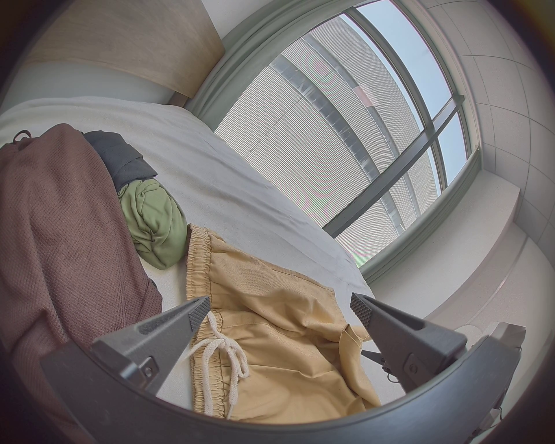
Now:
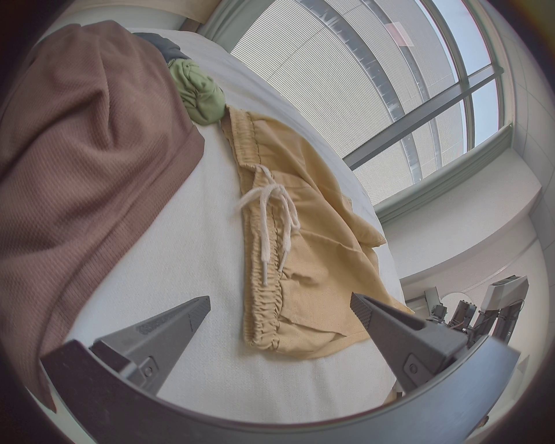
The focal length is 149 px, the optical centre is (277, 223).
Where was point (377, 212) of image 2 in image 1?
[365, 272]
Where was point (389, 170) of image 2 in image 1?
[371, 229]
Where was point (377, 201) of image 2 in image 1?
[364, 261]
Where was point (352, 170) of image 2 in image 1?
[335, 238]
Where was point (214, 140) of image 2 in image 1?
[173, 287]
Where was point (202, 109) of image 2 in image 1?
[158, 254]
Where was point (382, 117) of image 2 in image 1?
[359, 177]
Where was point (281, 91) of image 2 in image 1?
[263, 167]
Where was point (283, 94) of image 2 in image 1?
[264, 170]
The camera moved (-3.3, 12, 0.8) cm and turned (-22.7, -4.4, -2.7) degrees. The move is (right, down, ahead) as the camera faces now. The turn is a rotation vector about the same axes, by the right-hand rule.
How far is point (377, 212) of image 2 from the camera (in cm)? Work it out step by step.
Match in image 1: (365, 272)
Lens distortion: too large to triangulate
Depth by eye ~ 152.5 cm
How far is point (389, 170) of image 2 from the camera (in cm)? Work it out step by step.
Match in image 1: (371, 229)
Lens distortion: too large to triangulate
Depth by eye ~ 123.4 cm
